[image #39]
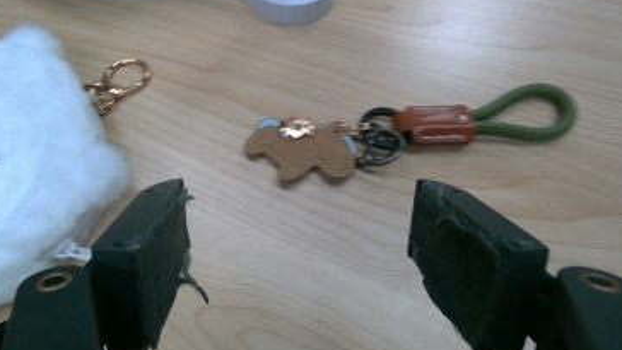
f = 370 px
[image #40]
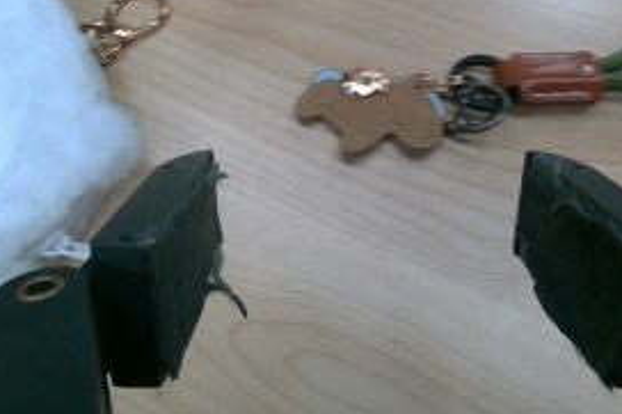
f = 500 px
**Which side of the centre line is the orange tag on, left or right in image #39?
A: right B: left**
A: right

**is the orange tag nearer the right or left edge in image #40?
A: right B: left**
A: right

